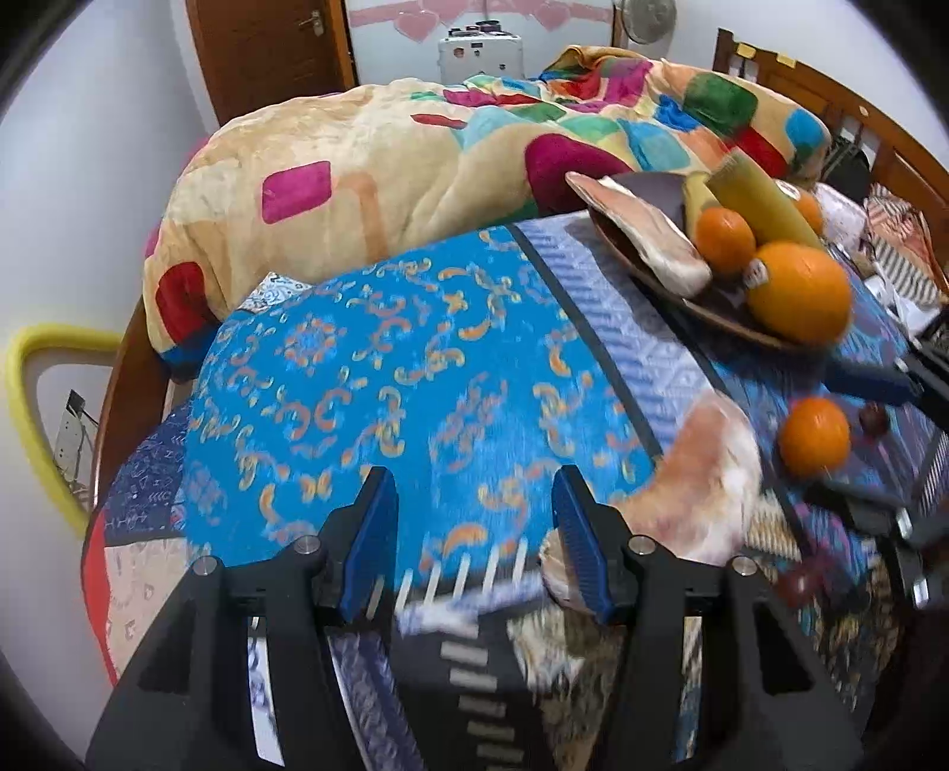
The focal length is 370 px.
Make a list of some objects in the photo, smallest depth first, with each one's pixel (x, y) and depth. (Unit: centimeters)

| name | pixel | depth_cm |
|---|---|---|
| pink fish fillet | [699, 502] | 9.4 |
| orange fruit | [722, 236] | 13.0 |
| pink fish fillet | [675, 262] | 13.7 |
| colorful patterned blanket | [470, 367] | 15.7 |
| brown plate | [721, 305] | 15.7 |
| yellow banana | [697, 197] | 18.3 |
| colorful patterned blanket | [315, 189] | 34.4 |

